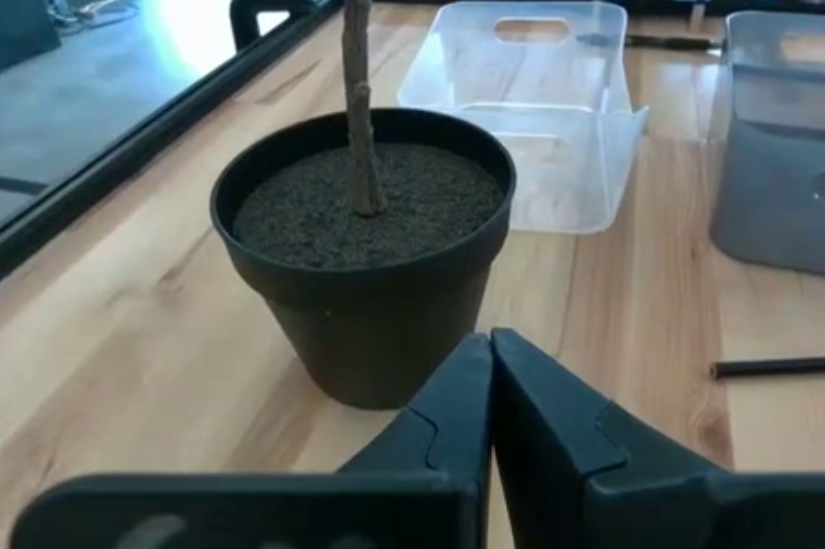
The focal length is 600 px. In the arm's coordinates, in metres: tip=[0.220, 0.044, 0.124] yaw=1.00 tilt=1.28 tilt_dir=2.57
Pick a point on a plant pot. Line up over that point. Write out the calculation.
Plant pot: at (365, 247)
Going straight down, the gripper lands: below the picture
Gap right in the picture ≈ -0.037 m
Gap up in the picture ≈ 0.111 m
Picture right, in the arm's axes = (cos(yaw), sin(yaw)) = (cos(1.00), sin(1.00)) = (0.540, 0.841)
Picture up, in the arm's axes = (-sin(yaw), cos(yaw)) = (-0.841, 0.540)
Move = gap right * picture right + gap up * picture up = -0.037 * (0.540, 0.841) + 0.111 * (-0.841, 0.540) = (-0.113, 0.029) m
Target = tip + move = (0.220, 0.044) + (-0.113, 0.029) = (0.107, 0.073) m
Distance to move = sqrt((-0.113)^2 + 0.029^2) = 0.117 m
Lined up before the move (within 0.02 m)? 0.117 >= 0.02, so no
